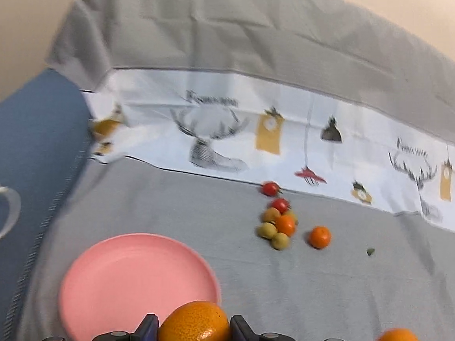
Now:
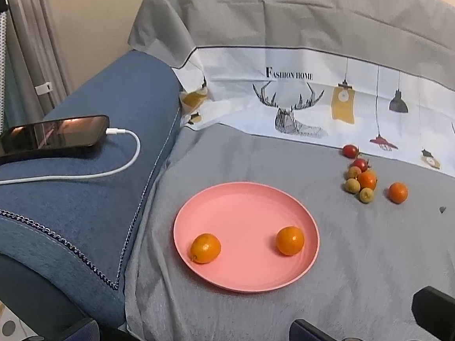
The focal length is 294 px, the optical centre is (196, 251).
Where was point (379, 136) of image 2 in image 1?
[306, 168]
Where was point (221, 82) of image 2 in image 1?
[137, 107]
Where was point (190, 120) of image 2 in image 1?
[99, 151]
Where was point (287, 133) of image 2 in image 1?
[203, 167]
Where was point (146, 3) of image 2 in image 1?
[68, 17]
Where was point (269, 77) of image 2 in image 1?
[191, 102]
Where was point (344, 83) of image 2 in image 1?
[272, 110]
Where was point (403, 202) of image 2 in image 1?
[325, 248]
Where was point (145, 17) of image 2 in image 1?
[66, 32]
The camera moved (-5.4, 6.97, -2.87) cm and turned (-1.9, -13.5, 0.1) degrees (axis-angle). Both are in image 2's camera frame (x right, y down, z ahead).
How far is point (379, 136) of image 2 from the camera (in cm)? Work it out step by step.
In image 1: (306, 168)
Lens distortion: too large to triangulate
Depth ~ 58.6 cm
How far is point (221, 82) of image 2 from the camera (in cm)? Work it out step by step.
In image 1: (137, 107)
Lens distortion: too large to triangulate
Depth ~ 65.4 cm
